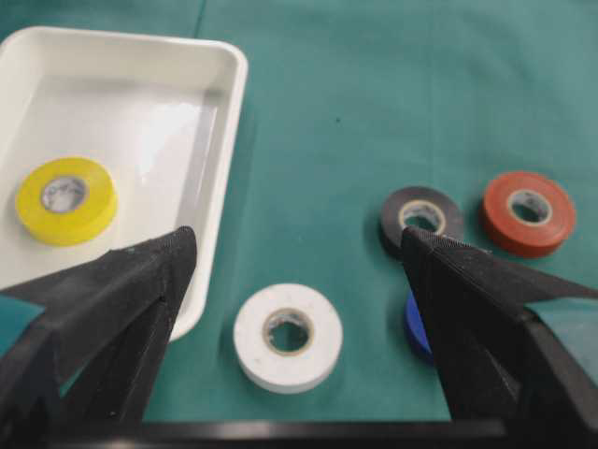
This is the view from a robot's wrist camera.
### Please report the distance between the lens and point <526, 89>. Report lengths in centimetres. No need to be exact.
approximately 58 centimetres

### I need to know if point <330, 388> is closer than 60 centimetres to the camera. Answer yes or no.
yes

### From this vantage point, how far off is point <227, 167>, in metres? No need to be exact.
approximately 0.47 metres

